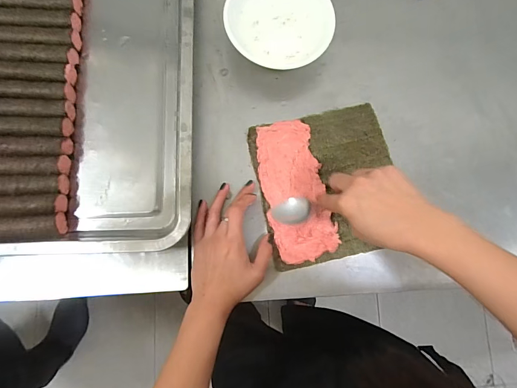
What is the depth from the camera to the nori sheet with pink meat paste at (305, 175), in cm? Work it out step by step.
Edges: (310, 115), (344, 257)
Real span parallel to the image plane: about 19.6 cm
Span in the image = sqrt((344 - 310)^2 + (257 - 115)^2) = 146 px
Focal length: about 340 px
Distance from the camera = focal length * real span / span in the image = 340 * 19.6 / 146 = 45.6 cm
